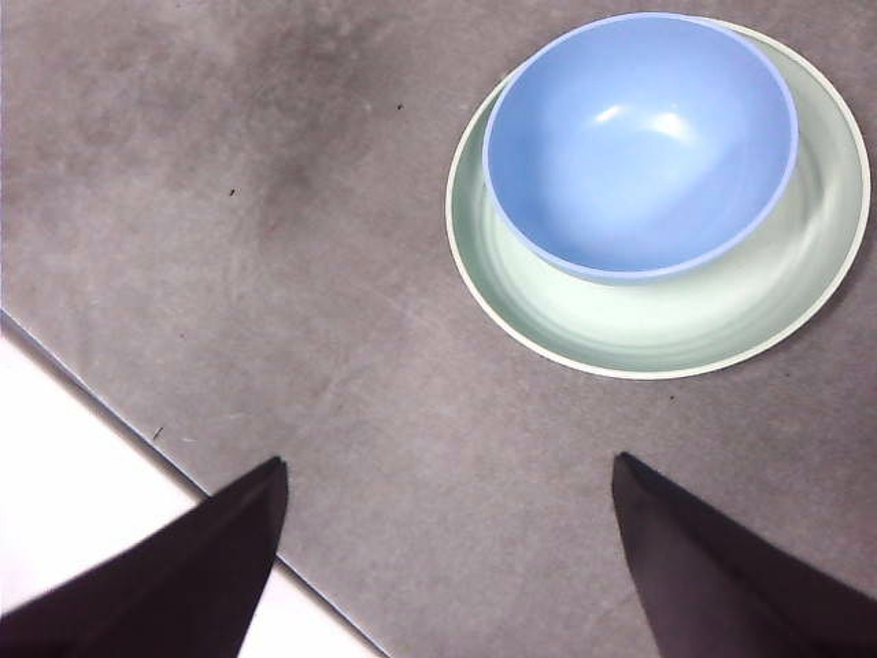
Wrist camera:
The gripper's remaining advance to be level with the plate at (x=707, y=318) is seven inches.
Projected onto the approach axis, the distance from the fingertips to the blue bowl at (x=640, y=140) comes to ten inches.
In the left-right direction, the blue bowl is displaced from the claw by four inches to the right.
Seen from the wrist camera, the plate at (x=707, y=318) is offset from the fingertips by five inches to the right.
